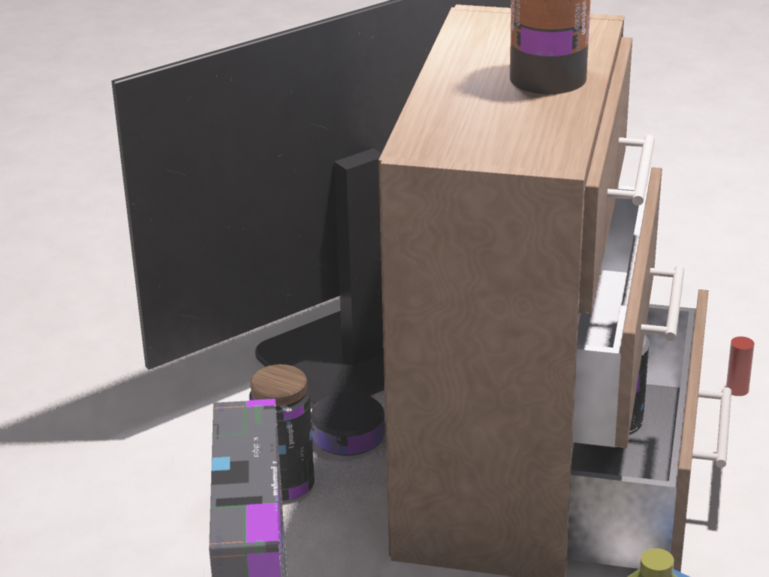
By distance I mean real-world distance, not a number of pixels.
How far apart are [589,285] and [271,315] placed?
52.7 centimetres

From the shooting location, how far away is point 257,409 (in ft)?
4.828

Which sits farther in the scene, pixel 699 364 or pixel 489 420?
pixel 699 364

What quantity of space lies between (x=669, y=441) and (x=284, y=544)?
0.537m

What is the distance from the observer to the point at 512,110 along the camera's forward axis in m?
1.567

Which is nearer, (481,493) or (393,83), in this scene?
(481,493)

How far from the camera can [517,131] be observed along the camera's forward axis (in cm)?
152.9

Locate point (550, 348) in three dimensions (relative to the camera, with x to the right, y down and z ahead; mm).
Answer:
(155, 56, 1543)

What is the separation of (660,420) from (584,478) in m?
0.283

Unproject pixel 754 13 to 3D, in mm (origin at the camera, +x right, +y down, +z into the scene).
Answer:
(661, -491, 2946)

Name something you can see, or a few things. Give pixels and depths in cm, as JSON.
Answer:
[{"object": "cylinder", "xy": [740, 365], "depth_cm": 193.8}, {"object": "jar", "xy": [289, 424], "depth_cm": 175.3}]

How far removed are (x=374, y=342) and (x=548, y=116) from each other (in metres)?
0.546

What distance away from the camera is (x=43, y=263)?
2258mm

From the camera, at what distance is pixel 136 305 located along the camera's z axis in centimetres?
216.1

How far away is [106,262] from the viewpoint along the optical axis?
2.256 m

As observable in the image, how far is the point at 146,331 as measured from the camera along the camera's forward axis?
1838 mm

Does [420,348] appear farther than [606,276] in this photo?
No

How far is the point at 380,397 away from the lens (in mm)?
1975
